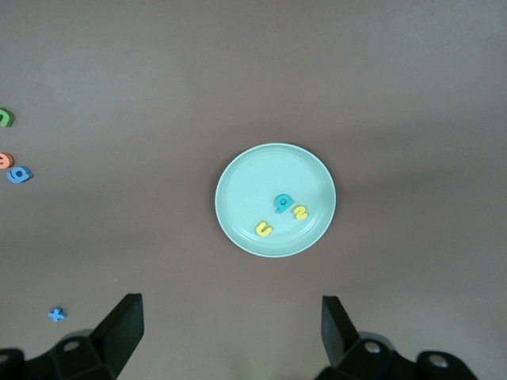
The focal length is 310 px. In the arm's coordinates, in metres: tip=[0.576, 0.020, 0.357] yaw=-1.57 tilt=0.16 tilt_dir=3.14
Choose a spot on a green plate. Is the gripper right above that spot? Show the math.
Green plate: pixel (245, 185)
Spot straight below the gripper: (246, 169)
Offset right in the picture ≈ -0.001 m
Offset up in the picture ≈ -0.028 m
Picture right, in the arm's axes = (cos(yaw), sin(yaw)) = (cos(-1.57), sin(-1.57)) = (0.001, -1.000)
Picture up, in the arm's axes = (-sin(yaw), cos(yaw)) = (1.000, 0.001)
Move = offset right · picture right + offset up · picture up = -0.001 · (0.001, -1.000) + (-0.028) · (1.000, 0.001) = (-0.028, 0.001) m
New position = tip + move = (0.576, 0.020) + (-0.028, 0.001) = (0.548, 0.021) m
Length of the move = √((-0.028)² + 0.001²) = 0.028 m
Lined up (within 0.02 m)? 0.028 ≥ 0.02, so no
